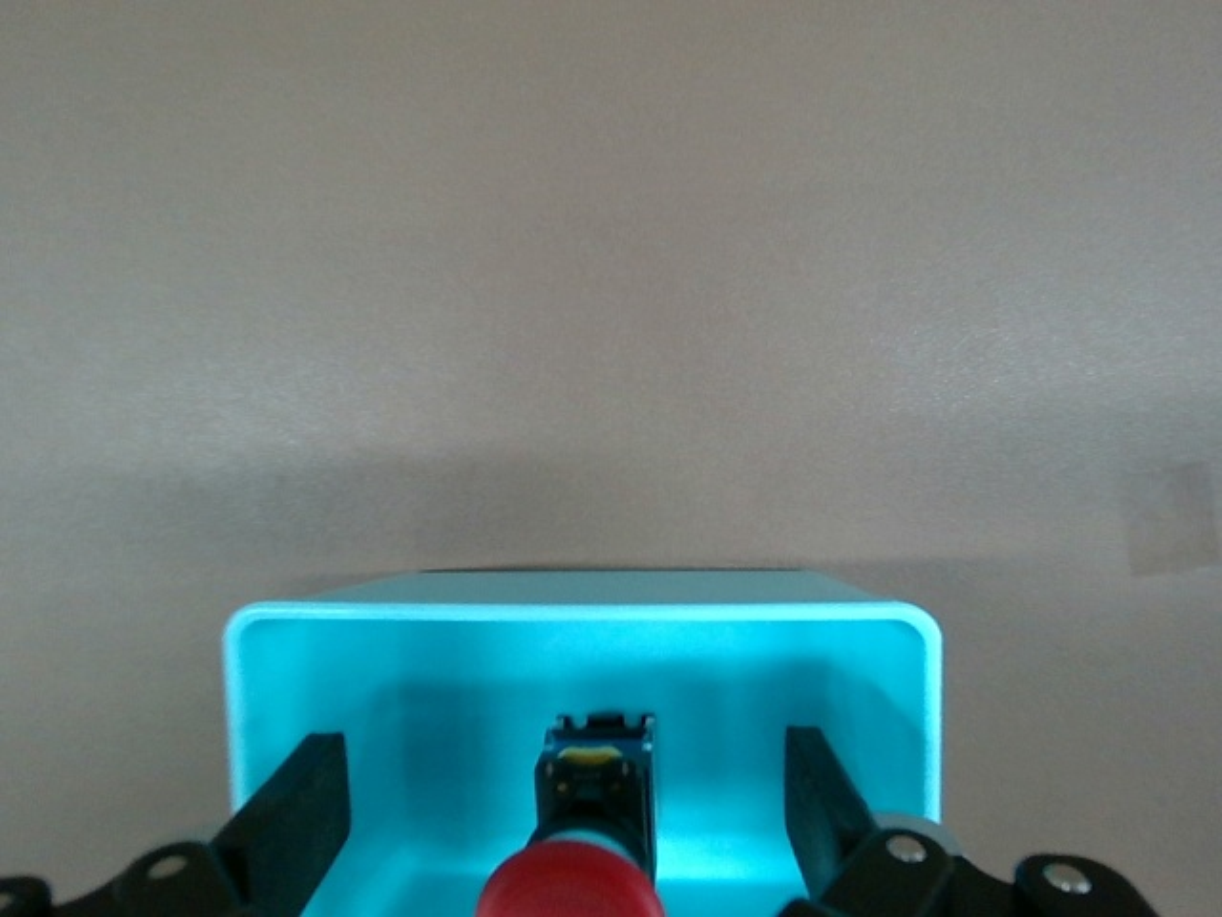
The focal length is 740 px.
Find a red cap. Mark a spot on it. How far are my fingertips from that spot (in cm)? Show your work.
Where the fingertips would meet: at (570, 746), depth ~ 16.4 cm
Red cap: at (558, 877), depth ~ 13.8 cm
Ahead = object depth - fingertip depth = 13.8 - 16.4 = -2.6 cm
Right of the fingertips ~ -0.1 cm
Down from the fingertips ~ 1.5 cm
Distance = sqrt(ahead**2 + right**2 + down**2) = sqrt((-2.6)**2 + (-0.1)**2 + 1.5**2) = 3.0 cm
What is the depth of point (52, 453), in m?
0.23
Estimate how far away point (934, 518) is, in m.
0.21
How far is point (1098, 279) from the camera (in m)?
0.20
